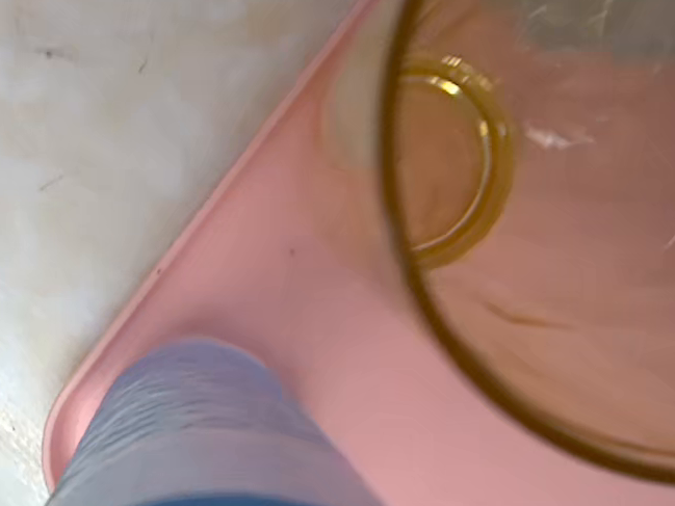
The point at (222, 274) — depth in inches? 9.0 inches.
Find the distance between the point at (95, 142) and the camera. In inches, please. 8.6 inches.
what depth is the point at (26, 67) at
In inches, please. 8.3 inches.
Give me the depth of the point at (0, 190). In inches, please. 8.3 inches.
